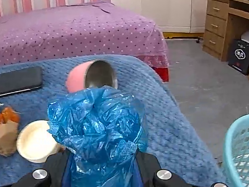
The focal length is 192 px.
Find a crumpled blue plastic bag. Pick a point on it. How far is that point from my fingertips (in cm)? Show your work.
Where the fingertips would meet: pixel (100, 142), depth ≈ 13.1 cm
Crumpled blue plastic bag: pixel (97, 139), depth ≈ 10.0 cm
Ahead = object depth - fingertip depth = 10.0 - 13.1 = -3.1 cm
Right of the fingertips ≈ -0.1 cm
Down from the fingertips ≈ -1.0 cm
Total distance = sqrt(ahead^2 + right^2 + down^2) = sqrt((-3.1)^2 + (-0.1)^2 + (-1.0)^2) = 3.3 cm
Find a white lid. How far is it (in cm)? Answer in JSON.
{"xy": [36, 144], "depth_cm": 24.0}
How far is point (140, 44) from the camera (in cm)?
103.6
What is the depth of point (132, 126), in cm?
10.9
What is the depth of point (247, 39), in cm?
149.4
